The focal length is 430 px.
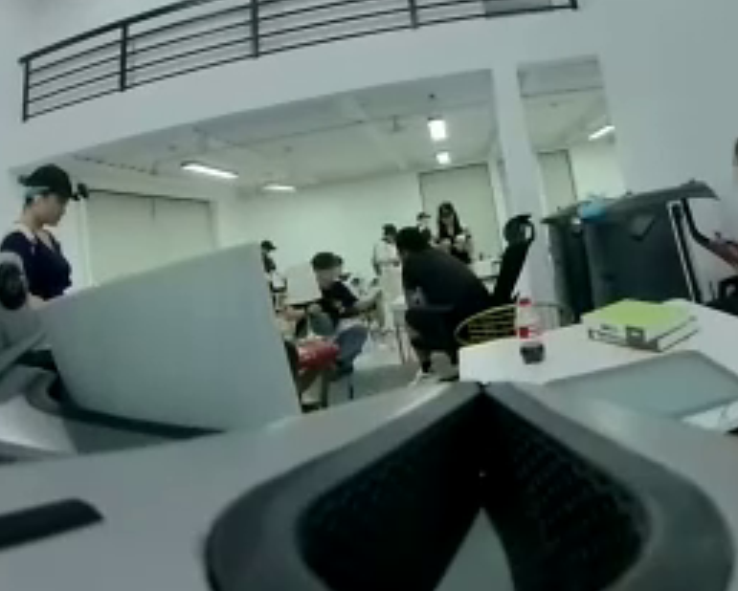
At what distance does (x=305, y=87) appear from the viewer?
356.8 cm

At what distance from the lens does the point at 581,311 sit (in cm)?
260.2

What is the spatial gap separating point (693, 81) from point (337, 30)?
3.12 metres

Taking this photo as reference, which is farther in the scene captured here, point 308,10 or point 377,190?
point 377,190

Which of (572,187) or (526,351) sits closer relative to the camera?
(526,351)

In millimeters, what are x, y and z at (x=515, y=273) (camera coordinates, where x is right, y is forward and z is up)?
(840, 2431, 104)

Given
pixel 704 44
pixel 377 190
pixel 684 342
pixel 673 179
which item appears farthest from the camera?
pixel 377 190

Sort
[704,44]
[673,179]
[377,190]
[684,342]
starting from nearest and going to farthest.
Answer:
[684,342] → [704,44] → [673,179] → [377,190]

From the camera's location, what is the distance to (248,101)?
3700mm

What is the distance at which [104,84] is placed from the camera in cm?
420.2

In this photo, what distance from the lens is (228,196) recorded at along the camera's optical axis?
23.170ft

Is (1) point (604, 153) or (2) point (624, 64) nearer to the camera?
(2) point (624, 64)

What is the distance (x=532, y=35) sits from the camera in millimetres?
3076

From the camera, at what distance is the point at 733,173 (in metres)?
1.60

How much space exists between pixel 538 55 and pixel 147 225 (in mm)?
6277

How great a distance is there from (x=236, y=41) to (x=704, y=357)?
14.674 feet

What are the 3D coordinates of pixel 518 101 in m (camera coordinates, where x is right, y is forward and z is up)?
(1.219, 3.201, 1.600)

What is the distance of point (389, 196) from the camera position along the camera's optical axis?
650.1 cm

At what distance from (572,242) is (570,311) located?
1.549ft

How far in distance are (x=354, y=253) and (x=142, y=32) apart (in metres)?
4.10

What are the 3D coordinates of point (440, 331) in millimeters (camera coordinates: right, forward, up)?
(406, 2531, -214)

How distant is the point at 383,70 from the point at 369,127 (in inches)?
64.72

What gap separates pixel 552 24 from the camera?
3019mm
